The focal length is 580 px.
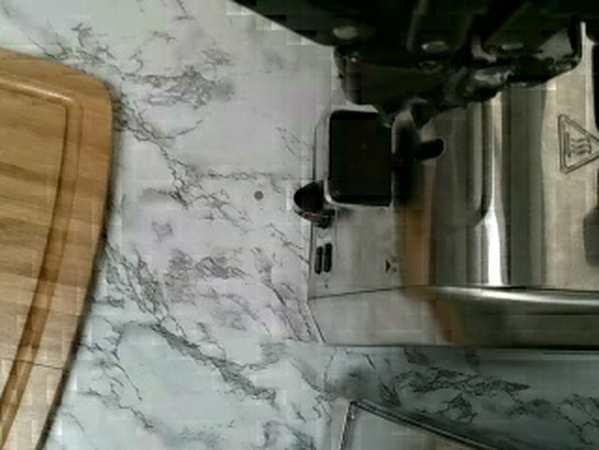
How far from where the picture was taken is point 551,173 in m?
0.21

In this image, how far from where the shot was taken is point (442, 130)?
0.22m

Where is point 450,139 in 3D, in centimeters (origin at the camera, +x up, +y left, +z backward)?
(3.2, -5.7, -21.9)

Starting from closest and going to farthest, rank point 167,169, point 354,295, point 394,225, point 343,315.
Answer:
point 394,225 < point 354,295 < point 343,315 < point 167,169

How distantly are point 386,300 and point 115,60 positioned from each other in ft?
0.78

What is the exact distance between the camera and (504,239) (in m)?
0.21

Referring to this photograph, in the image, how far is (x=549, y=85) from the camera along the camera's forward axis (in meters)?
0.21

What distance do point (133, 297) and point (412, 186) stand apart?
0.20 metres

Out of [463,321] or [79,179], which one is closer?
[463,321]

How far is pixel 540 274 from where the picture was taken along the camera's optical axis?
209 millimetres

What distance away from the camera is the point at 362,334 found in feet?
0.92

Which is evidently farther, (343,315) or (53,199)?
(53,199)

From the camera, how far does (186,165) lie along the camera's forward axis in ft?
1.20

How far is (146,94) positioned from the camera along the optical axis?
36.7cm

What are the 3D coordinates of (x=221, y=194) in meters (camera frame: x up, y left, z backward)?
(0.020, 0.050, -0.369)

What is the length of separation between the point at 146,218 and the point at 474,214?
212 mm

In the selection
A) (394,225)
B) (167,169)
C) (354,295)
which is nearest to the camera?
(394,225)

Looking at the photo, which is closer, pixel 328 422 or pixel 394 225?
pixel 394 225

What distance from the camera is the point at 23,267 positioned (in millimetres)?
318

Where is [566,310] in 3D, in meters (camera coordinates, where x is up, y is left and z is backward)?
(-0.031, -0.097, -0.210)

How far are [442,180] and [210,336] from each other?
0.19 meters

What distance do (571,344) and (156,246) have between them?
0.775 feet
